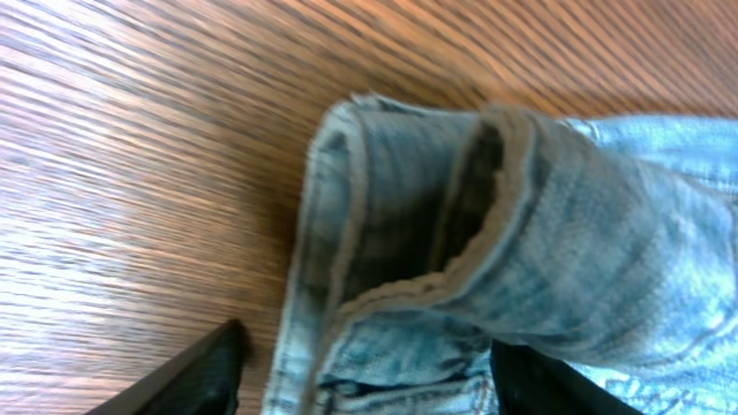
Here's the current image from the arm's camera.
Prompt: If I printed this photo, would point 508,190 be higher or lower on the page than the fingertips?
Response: higher

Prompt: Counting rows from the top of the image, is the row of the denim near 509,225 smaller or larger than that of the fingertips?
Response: smaller

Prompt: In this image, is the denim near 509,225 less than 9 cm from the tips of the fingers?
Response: yep

